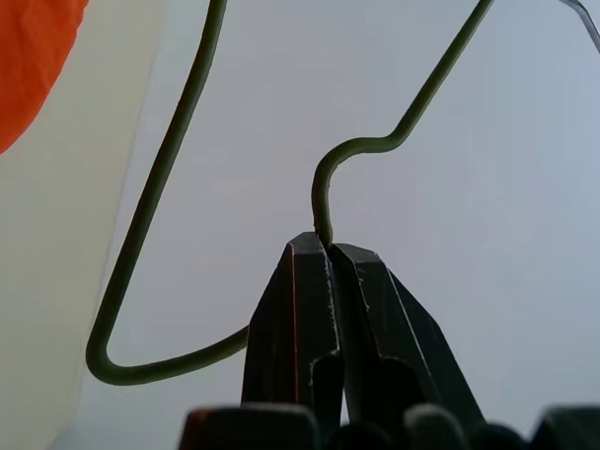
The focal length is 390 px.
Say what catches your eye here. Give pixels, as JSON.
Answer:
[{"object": "wire hanger", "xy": [157, 186]}]

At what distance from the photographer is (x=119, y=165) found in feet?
1.709

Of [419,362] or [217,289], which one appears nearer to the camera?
[419,362]

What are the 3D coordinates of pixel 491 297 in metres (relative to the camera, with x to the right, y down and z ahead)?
(0.311, 0.117, 0.628)

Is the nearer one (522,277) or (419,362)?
(419,362)

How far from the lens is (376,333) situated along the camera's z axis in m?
0.063

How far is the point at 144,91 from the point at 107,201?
6.47 inches

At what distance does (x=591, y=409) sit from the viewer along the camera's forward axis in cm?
5.0

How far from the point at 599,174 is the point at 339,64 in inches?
19.07

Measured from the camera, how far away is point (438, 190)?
60.4 cm

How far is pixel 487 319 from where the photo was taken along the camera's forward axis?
0.630 m

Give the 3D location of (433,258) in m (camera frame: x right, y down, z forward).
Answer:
(0.208, 0.051, 0.606)

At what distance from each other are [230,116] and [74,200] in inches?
9.60

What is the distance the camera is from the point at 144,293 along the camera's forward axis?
1.810 feet

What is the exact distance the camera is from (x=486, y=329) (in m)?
0.630

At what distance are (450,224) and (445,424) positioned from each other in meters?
0.598

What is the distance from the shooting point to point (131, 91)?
1.659ft
